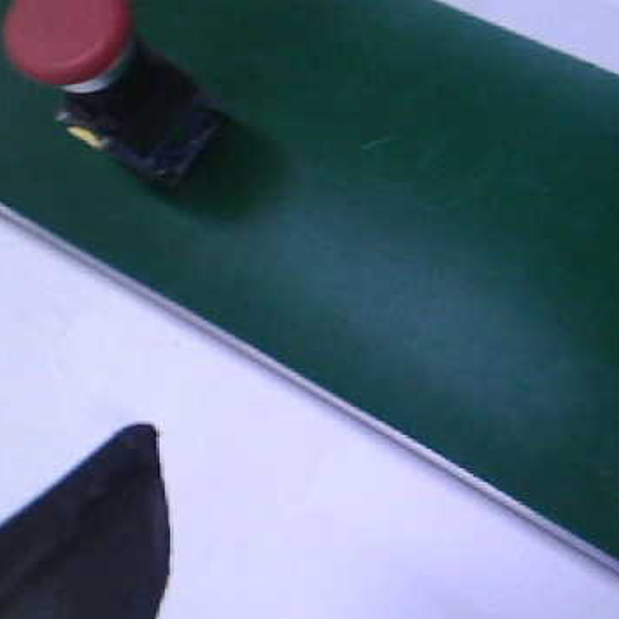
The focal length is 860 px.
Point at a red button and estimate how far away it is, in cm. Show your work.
Location: (69, 25)
Edges: (4, 27), (132, 27)
Apparent size = 132 - 4 = 128 px
Actual size ~ 3.7 cm
Distance from the camera = focal length * actual size / apparent size = 860 * 3.7 / 128 = 24.9 cm
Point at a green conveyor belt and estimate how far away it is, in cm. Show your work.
Location: (519, 253)
Edges: (341, 396), (493, 26)
Apparent size = sqrt((493 - 341)**2 + (396 - 26)**2) = 400 px
Actual size ~ 14.3 cm
Distance from the camera = focal length * actual size / apparent size = 860 * 14.3 / 400 = 30.7 cm
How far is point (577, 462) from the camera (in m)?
0.26
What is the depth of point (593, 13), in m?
0.39
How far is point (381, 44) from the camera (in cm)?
31.8
